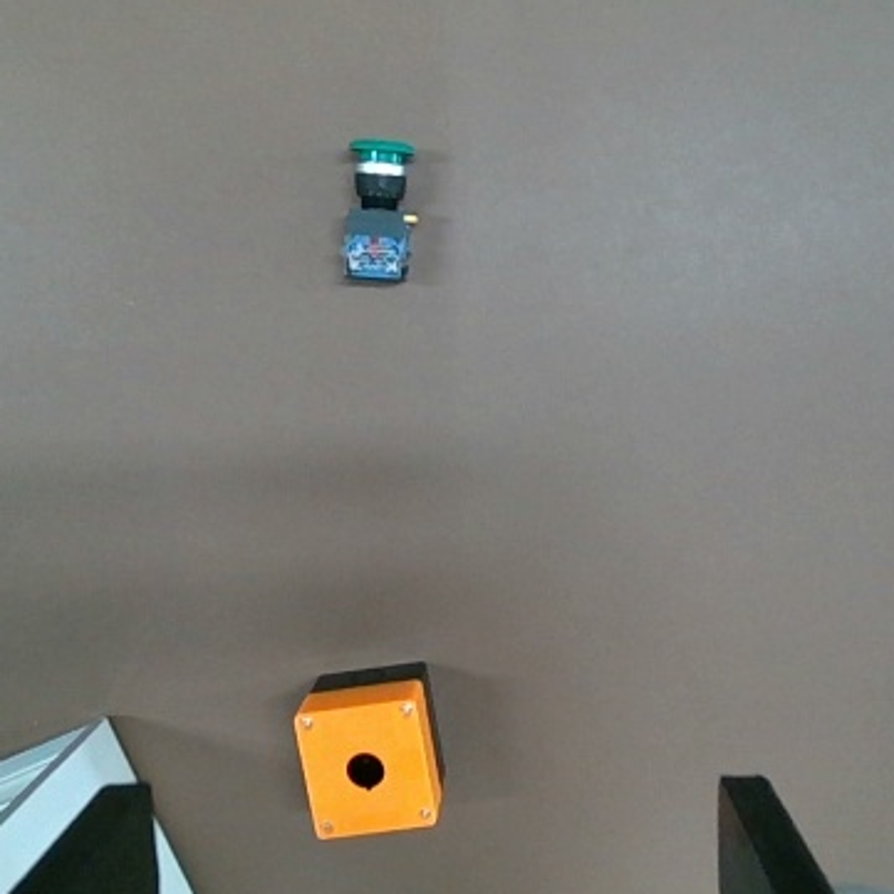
The gap from the gripper tips to the orange box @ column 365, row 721 is around 40.3 centimetres.
